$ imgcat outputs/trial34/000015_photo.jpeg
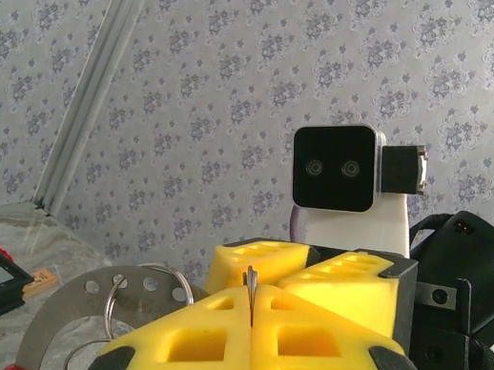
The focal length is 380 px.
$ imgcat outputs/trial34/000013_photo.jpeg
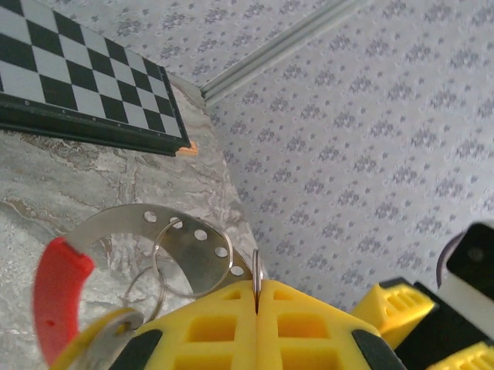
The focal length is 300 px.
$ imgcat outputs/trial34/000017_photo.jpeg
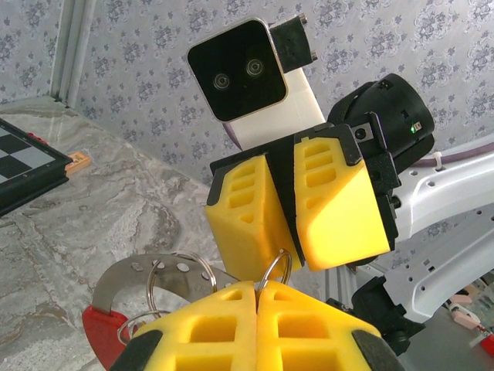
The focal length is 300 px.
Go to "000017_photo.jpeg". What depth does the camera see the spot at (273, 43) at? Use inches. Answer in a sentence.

It's 5.8 inches away.

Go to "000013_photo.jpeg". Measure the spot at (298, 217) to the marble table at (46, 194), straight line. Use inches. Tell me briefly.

About 21.8 inches apart.

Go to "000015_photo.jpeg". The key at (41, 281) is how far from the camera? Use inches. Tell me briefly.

Maybe 21.9 inches.

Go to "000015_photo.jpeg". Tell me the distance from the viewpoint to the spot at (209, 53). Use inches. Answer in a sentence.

That's 27.6 inches.

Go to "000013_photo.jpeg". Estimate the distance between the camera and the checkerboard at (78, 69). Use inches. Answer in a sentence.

I'd estimate 15.9 inches.

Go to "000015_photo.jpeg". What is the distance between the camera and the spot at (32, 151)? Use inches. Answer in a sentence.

The spot at (32, 151) sits about 28.7 inches away.

